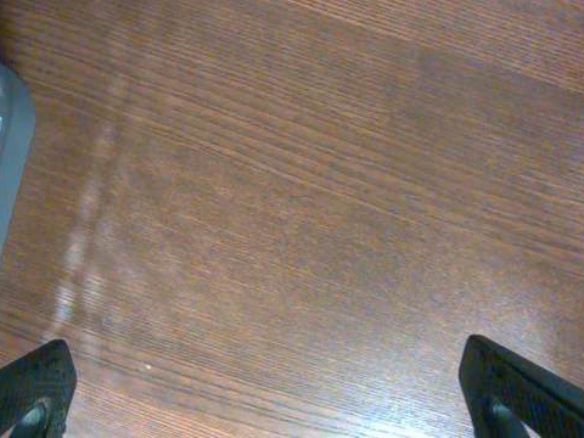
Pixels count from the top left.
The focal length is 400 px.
The camera's distance to the point at (224, 83) comes out to 0.251 meters.
In this image, the depth of the point at (400, 403) is roughly 0.263 meters.
The actual distance between the point at (304, 94) and the point at (427, 288) is close to 0.146 meters.
A straight line from the point at (467, 89) to the point at (400, 403) would be 0.205 meters long.
